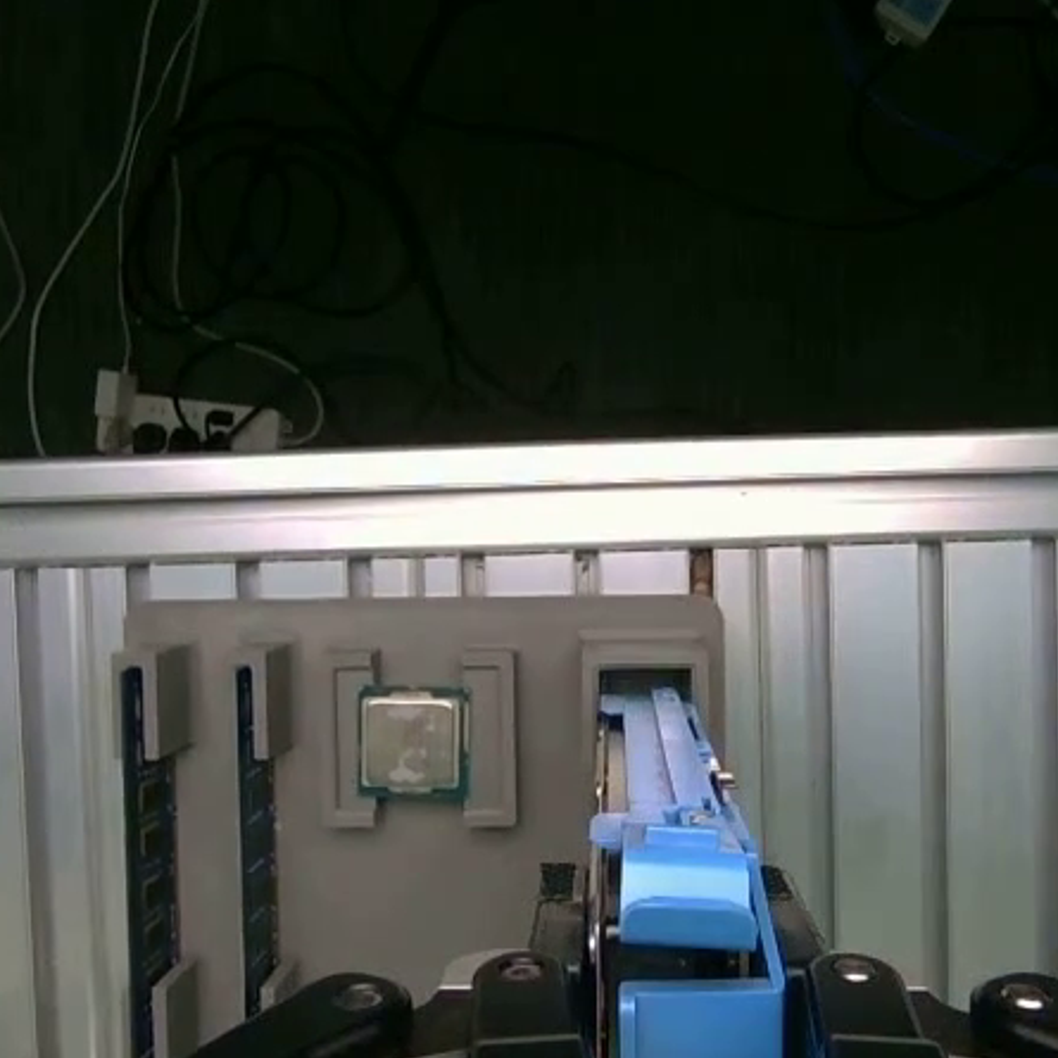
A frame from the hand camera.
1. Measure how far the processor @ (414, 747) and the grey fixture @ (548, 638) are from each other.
approximately 5.7 centimeters
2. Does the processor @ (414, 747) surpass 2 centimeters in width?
yep
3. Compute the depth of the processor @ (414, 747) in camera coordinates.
approximately 31.0 centimeters
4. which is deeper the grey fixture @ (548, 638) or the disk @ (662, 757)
the grey fixture
